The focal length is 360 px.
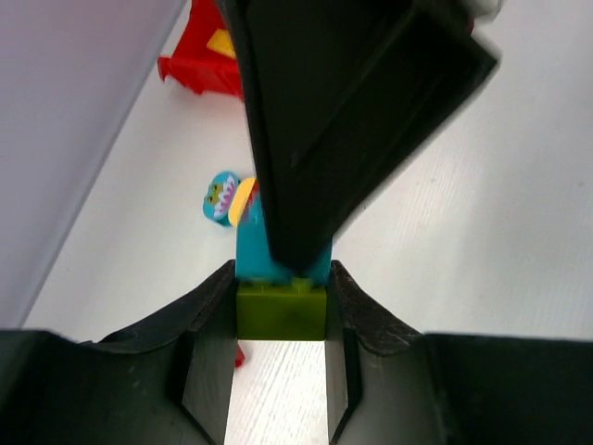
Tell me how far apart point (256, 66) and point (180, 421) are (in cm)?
7.7

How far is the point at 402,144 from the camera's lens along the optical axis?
9.4 cm

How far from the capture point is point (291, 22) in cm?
7.8

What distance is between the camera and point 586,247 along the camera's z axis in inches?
12.65

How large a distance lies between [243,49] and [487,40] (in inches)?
17.24

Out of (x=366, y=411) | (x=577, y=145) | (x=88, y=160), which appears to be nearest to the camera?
(x=366, y=411)

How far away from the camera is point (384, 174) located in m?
0.10

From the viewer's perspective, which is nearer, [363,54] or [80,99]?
[363,54]

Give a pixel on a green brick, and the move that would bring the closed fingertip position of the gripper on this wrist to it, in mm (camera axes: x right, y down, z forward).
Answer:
(281, 312), offset (2, 12, -25)

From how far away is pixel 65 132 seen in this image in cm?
53.4

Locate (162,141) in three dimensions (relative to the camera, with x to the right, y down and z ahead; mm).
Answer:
(-193, -129, 534)

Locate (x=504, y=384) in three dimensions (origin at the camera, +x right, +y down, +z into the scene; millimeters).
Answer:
(19, 14, 31)

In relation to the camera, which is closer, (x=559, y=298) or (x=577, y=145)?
(x=559, y=298)

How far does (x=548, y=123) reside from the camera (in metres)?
0.36

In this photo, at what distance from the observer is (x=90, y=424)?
0.04 meters

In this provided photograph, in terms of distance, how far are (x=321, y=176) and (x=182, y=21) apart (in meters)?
0.63

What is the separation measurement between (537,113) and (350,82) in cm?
37.8

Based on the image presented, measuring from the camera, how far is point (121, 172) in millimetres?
545
